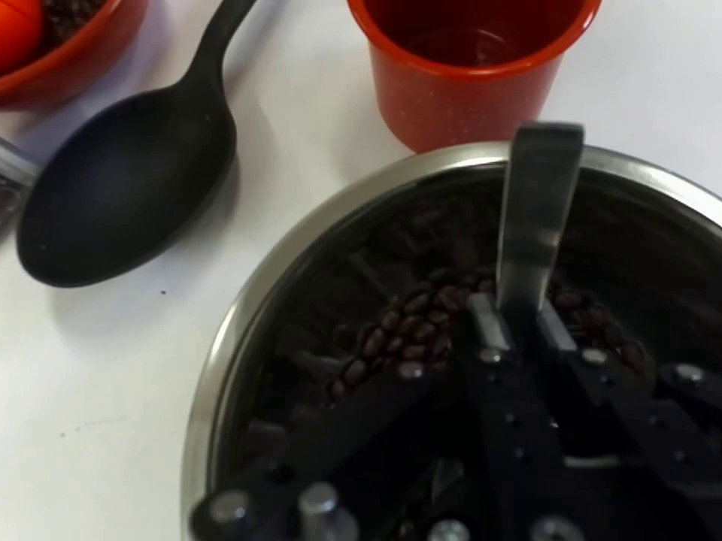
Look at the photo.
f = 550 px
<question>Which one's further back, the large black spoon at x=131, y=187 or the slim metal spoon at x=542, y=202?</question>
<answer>It's the large black spoon.</answer>
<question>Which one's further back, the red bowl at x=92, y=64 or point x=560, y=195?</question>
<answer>It's the red bowl at x=92, y=64.</answer>
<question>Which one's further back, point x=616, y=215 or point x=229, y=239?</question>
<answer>It's point x=229, y=239.</answer>
